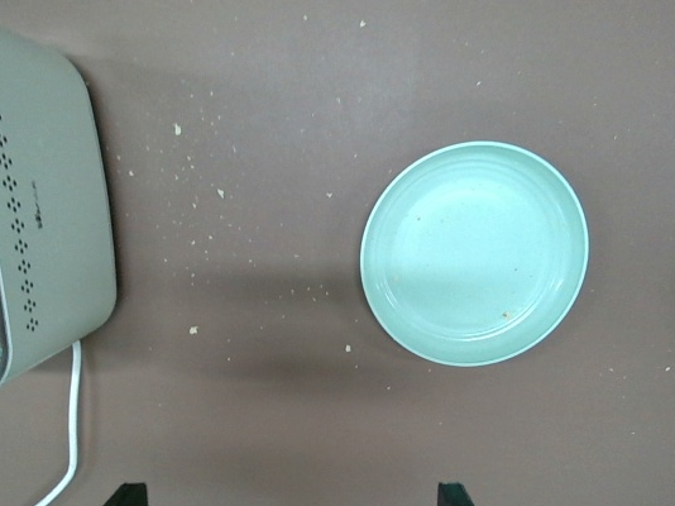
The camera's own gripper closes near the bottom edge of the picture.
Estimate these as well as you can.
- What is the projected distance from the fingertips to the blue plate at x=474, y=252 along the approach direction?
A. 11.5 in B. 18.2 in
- A
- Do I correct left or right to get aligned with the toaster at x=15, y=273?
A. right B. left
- B
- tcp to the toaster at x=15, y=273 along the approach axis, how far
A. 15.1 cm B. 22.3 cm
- A
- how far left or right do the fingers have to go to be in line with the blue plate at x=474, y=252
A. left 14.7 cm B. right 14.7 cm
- B
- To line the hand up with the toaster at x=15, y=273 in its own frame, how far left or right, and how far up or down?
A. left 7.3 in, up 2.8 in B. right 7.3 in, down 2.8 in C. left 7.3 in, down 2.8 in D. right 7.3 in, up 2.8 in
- A
